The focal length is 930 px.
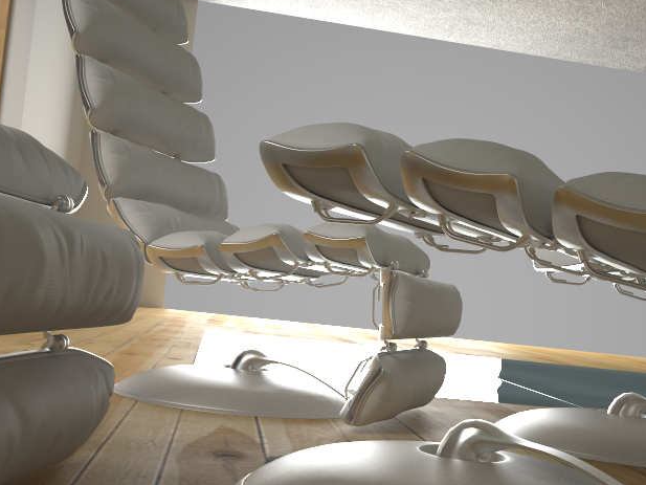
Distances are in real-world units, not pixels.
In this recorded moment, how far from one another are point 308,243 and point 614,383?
8.22 ft

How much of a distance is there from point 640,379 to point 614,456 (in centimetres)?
290

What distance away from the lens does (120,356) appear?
2756 mm

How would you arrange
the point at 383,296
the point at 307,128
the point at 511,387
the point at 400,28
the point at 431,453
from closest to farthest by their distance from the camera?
the point at 307,128 → the point at 431,453 → the point at 383,296 → the point at 511,387 → the point at 400,28

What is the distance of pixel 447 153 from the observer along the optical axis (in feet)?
2.94

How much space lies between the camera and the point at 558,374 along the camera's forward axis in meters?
4.07

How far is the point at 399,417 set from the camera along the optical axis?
1966 millimetres

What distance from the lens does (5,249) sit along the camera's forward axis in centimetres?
75

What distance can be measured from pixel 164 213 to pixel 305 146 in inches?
39.6

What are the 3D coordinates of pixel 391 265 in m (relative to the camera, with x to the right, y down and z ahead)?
(0.13, 0.04, 1.79)

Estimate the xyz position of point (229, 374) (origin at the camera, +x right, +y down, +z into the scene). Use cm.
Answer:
(-19, 27, 192)

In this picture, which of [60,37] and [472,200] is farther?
[60,37]

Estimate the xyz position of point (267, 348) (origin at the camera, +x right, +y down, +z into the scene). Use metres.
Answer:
(-0.23, 0.43, 3.82)

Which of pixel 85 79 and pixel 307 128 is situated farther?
pixel 85 79

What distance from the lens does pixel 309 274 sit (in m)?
2.13

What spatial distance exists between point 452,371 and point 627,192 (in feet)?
9.27

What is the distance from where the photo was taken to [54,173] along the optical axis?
1121mm

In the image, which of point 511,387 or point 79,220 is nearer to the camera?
point 79,220

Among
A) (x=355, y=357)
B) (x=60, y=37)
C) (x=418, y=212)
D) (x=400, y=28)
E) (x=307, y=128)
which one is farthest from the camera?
(x=400, y=28)

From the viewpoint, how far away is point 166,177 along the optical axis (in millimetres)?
2036

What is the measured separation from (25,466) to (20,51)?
4.72 m

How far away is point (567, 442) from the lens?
1.68m

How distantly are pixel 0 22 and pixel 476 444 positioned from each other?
474 centimetres
